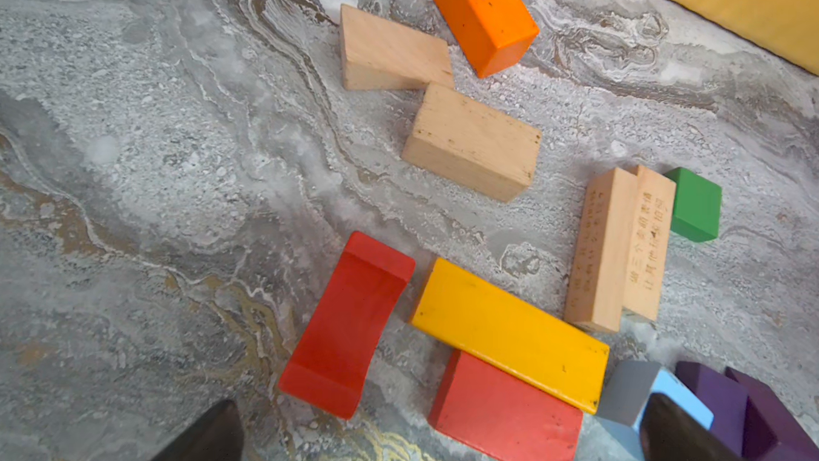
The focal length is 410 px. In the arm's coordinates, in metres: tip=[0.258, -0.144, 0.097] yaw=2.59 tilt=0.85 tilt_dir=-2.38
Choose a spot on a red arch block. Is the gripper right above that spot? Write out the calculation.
Red arch block: pixel (324, 375)
Spot straight below the gripper: (386, 380)
Offset right in the picture ≈ -0.026 m
Offset up in the picture ≈ 0.004 m
Picture right, in the arm's axes = (cos(yaw), sin(yaw)) = (cos(2.59), sin(2.59)) = (-0.852, 0.524)
Picture up, in the arm's axes = (-sin(yaw), cos(yaw)) = (-0.524, -0.852)
Move = offset right * picture right + offset up * picture up = -0.026 * (-0.852, 0.524) + 0.004 * (-0.524, -0.852) = (0.020, -0.017) m
Target = tip + move = (0.258, -0.144) + (0.020, -0.017) = (0.278, -0.161) m
Length of the move = sqrt(0.020^2 + (-0.017)^2) = 0.026 m
Lined up (within 0.02 m)? 0.026 >= 0.02, so no
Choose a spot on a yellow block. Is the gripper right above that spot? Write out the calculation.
Yellow block: pixel (466, 312)
Spot straight below the gripper: (386, 380)
Offset right in the picture ≈ 0.031 m
Offset up in the picture ≈ 0.025 m
Picture right, in the arm's axes = (cos(yaw), sin(yaw)) = (cos(2.59), sin(2.59)) = (-0.852, 0.524)
Picture up, in the arm's axes = (-sin(yaw), cos(yaw)) = (-0.524, -0.852)
Move = offset right * picture right + offset up * picture up = 0.031 * (-0.852, 0.524) + 0.025 * (-0.524, -0.852) = (-0.040, -0.005) m
Target = tip + move = (0.258, -0.144) + (-0.040, -0.005) = (0.218, -0.149) m
Length of the move = sqrt((-0.040)^2 + (-0.005)^2) = 0.040 m
Lined up (within 0.02 m)? 0.040 >= 0.02, so no
